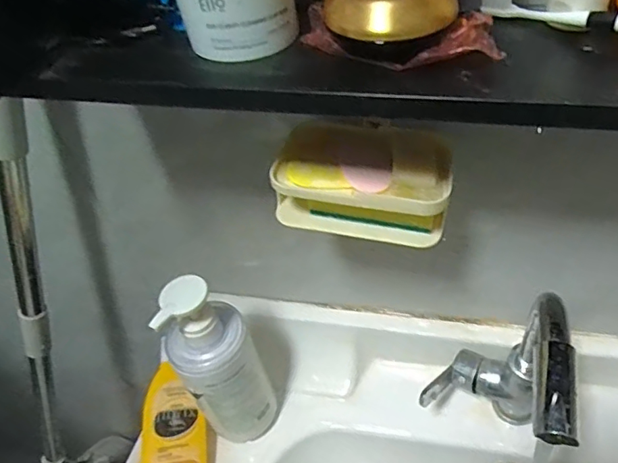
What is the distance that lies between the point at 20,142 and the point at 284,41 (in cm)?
32.2

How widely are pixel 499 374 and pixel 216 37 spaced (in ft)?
1.424

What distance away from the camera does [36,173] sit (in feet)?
2.107

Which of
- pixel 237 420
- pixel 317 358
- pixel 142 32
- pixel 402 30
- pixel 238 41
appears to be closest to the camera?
pixel 402 30

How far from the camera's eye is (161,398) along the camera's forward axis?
60.5cm

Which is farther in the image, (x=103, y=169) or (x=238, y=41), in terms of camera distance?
(x=103, y=169)

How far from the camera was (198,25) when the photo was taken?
12.58 inches

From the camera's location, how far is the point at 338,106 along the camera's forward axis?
0.294 meters

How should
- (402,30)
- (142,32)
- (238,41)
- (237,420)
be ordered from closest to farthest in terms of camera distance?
(402,30) < (238,41) < (142,32) < (237,420)

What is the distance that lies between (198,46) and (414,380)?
47.2cm

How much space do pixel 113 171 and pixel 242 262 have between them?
0.176 metres

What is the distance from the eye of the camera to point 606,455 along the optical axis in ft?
1.770

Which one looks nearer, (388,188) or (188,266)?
(388,188)

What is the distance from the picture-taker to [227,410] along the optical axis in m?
0.558

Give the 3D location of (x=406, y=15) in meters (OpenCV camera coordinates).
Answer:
(0.055, -0.122, 0.284)

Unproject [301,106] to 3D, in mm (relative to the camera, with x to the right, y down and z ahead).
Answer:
(-3, -71, 293)

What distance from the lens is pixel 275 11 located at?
1.035 feet

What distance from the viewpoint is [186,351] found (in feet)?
1.675

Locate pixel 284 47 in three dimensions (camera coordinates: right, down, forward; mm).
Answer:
(-15, -118, 332)

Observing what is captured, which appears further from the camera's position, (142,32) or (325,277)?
(325,277)

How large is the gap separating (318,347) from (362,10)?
1.478 feet

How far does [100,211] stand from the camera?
0.657 metres

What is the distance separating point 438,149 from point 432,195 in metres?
0.051
